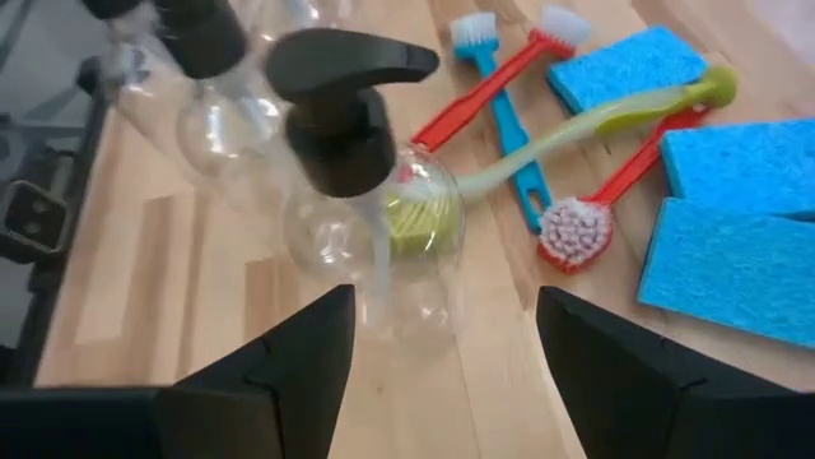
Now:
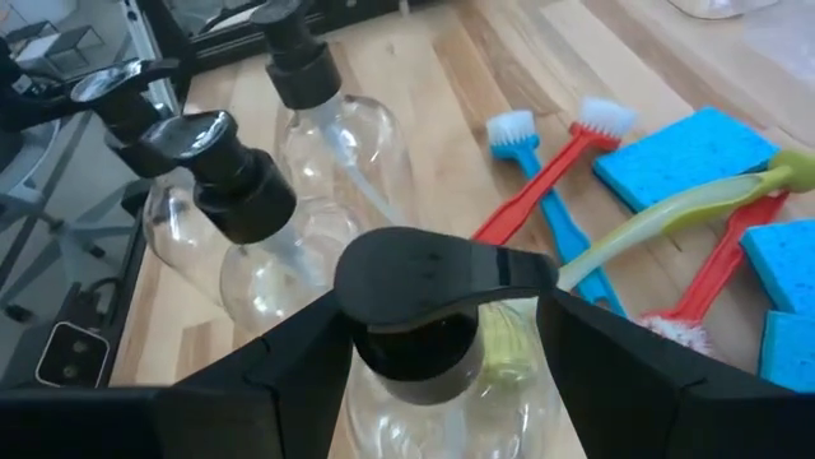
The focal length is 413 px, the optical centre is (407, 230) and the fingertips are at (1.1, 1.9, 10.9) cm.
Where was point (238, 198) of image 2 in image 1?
[195, 19]
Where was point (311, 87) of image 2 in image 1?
out of view
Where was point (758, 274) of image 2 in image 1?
[666, 171]
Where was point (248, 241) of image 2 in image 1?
[204, 76]
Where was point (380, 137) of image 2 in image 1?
[340, 12]
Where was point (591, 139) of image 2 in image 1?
[546, 45]
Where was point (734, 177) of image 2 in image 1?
[664, 88]
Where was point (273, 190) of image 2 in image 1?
[226, 23]
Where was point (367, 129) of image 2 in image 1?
[331, 3]
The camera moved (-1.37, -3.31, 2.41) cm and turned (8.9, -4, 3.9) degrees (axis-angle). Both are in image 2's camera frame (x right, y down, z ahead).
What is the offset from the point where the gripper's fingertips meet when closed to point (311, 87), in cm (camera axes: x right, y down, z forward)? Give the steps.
In image 1: out of view, so can't triangulate
Depth by eye ≈ 18.7 cm
Right of the camera = (x - centre x) * depth / focal length = (311 - 407) * 18.7 / 413 = -4.3 cm
Down from the camera = (y - centre y) * depth / focal length = (87 - 230) * 18.7 / 413 = -6.5 cm
From the fingertips = (right, down, depth) - fingertips = (-4.3, -6.5, 18.7) - (1.1, 1.9, 10.9) = (-5.4, -8.4, 7.8) cm
Would closing now pinch that exact spot? no
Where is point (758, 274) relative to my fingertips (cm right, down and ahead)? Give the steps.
In image 1: (666, 171)
Lens distortion: small
With the camera's turn undone = (666, 171) rotated by (-8.9, 4, -3.9) degrees = (701, 215)
Parallax in y = 215 - 274 = -59 px
Pixels from centre = 215 - 230 = -15 px
Depth = (focal length * move down - pixels from centre * move ahead) / parallax = (413 * (-3.31) - (-15) * 2.41) / (-59) = (-1367.03 - (-36.15)) / (-59) = -1330.88 / (-59) = 22.6 cm
Right of the camera ≈ 19.5 cm
Down from the camera ≈ 2.4 cm
From the fingertips = (right, down, depth) - fingertips = (19.5, 2.4, 22.6) - (1.1, 1.9, 10.9) = (18.4, 0.5, 11.7) cm
Would closing now pinch that exact spot? no
